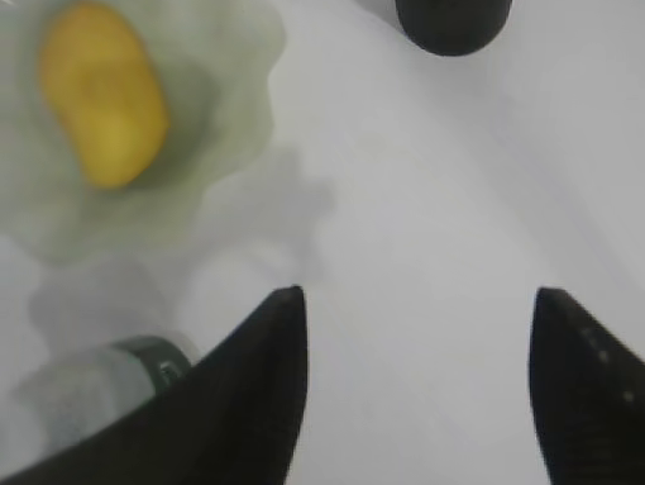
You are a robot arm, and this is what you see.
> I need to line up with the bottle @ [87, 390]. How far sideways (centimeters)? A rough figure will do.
Should be 15cm left.
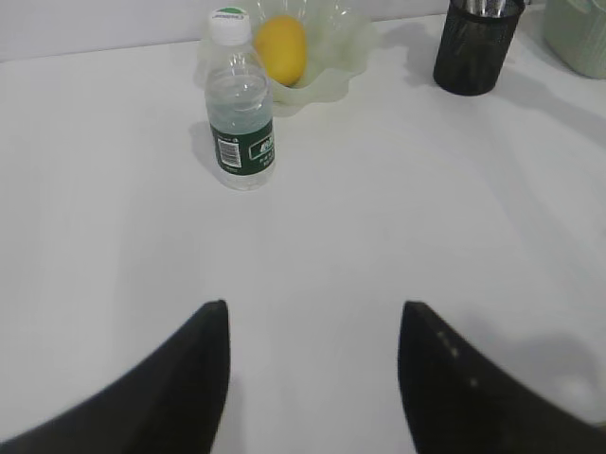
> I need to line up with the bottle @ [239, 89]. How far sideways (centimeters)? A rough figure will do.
Should be 6cm left.
